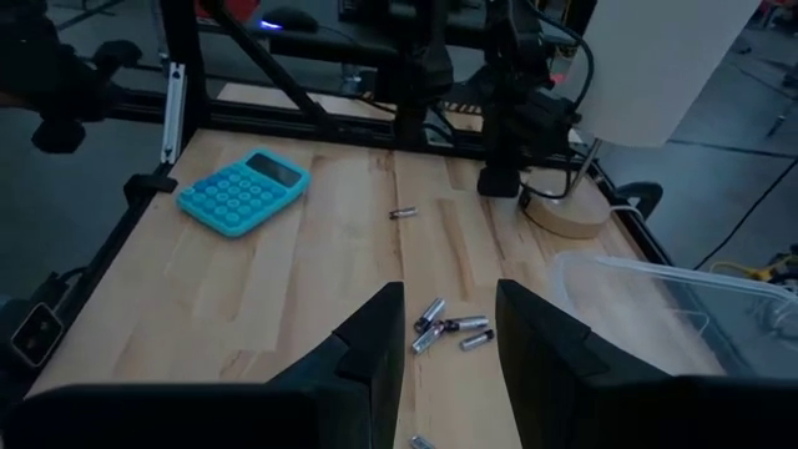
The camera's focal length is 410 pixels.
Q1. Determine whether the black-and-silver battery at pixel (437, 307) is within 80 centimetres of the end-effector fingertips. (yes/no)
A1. Yes.

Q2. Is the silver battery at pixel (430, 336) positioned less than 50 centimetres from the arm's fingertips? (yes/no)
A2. Yes.

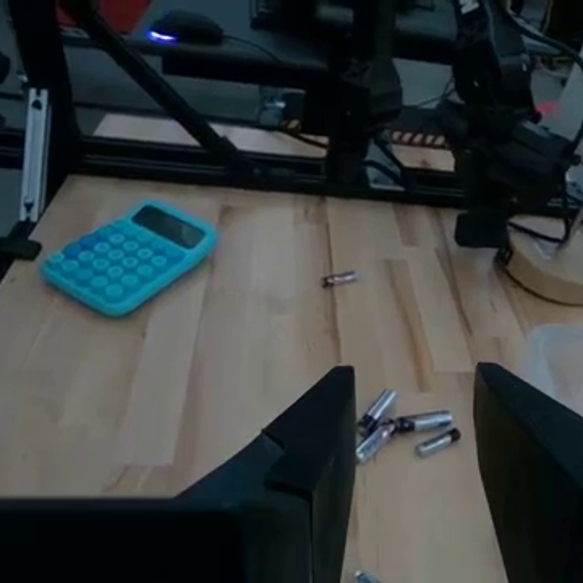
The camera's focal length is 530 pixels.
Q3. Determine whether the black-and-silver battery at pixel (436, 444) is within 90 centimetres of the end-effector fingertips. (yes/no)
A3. Yes.

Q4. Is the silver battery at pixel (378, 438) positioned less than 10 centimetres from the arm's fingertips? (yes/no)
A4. No.

